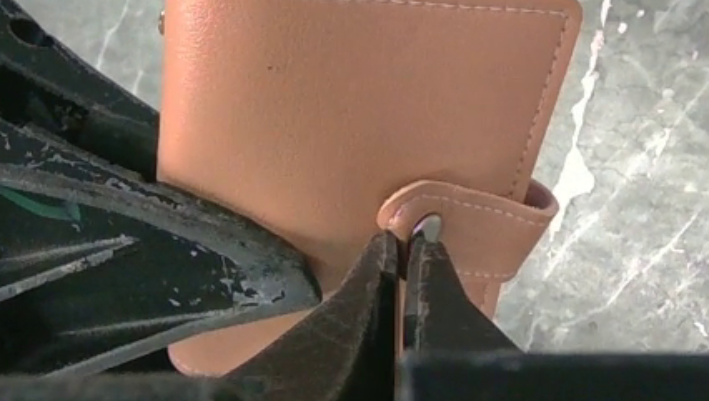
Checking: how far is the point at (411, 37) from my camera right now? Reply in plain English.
The camera is 0.125 metres from the point at (411, 37).

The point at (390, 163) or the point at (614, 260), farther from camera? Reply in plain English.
The point at (614, 260) sits farther back.

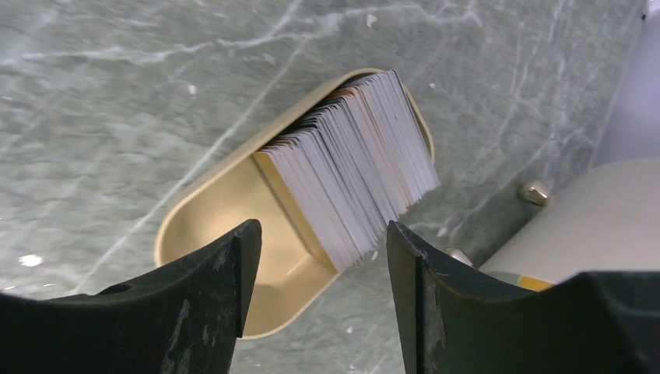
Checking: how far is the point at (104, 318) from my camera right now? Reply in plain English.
The camera is 0.050 metres from the point at (104, 318).

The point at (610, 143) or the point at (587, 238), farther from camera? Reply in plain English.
The point at (610, 143) sits farther back.

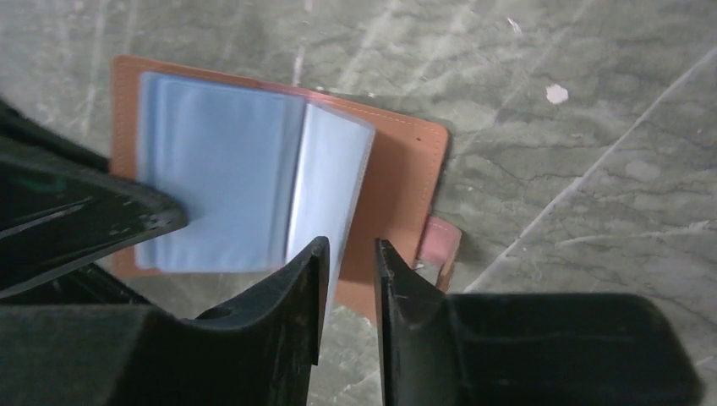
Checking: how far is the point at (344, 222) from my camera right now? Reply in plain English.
The camera is 0.163 metres from the point at (344, 222).

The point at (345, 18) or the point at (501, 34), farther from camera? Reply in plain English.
The point at (345, 18) sits farther back.

